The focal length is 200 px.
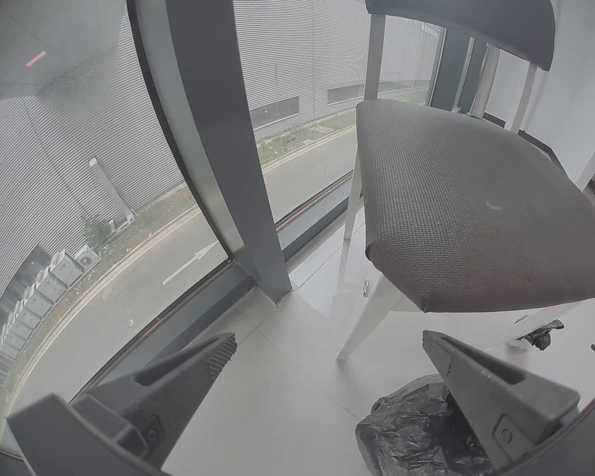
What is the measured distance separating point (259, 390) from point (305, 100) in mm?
703

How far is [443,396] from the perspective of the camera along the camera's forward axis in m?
0.171

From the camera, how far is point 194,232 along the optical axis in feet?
1.432

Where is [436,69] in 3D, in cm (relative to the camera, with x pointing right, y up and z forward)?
(85.7, 110.4, 85.7)

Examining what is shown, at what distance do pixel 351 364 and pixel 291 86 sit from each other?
2.171ft

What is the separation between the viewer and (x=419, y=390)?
19.2 centimetres

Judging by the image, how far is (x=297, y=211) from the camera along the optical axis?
64.9 cm

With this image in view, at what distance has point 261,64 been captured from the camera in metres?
0.319

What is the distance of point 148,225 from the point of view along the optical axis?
1.143ft

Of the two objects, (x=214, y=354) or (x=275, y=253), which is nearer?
(x=214, y=354)

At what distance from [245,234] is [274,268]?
0.446ft

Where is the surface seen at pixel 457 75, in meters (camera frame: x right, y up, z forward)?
(0.995, 1.070, 0.815)

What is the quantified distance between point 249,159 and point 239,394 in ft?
1.604

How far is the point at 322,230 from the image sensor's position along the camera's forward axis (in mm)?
672

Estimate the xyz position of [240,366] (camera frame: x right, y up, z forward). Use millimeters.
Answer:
(-145, -309, 433)

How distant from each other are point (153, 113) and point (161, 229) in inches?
8.65

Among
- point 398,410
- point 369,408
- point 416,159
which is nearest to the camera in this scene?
point 416,159

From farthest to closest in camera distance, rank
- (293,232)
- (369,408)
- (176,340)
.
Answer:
(293,232) → (176,340) → (369,408)

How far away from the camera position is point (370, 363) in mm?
410

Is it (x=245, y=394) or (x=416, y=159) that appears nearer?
(x=416, y=159)

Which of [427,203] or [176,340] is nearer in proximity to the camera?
[427,203]

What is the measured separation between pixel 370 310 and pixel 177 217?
1.301 ft

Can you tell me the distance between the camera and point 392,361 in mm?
403
